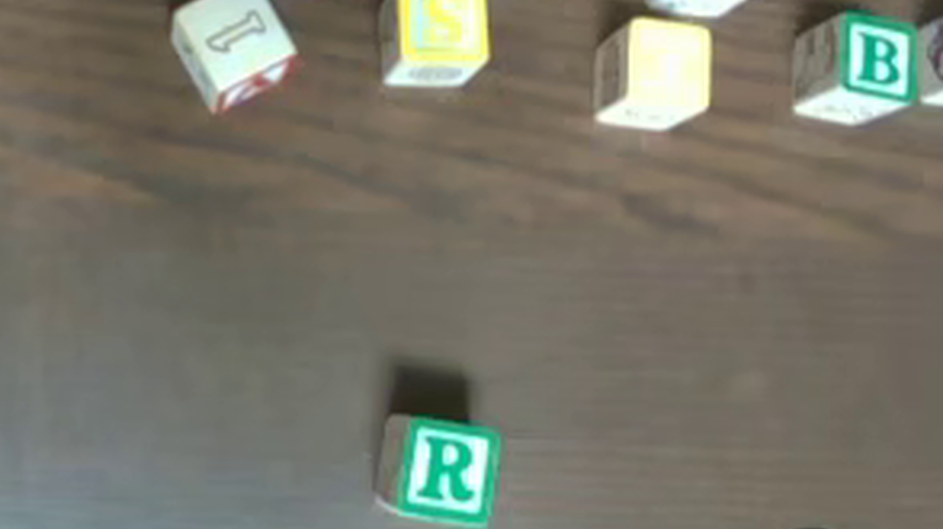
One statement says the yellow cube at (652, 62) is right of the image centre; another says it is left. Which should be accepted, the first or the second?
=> the first
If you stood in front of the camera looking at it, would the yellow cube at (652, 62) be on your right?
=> no
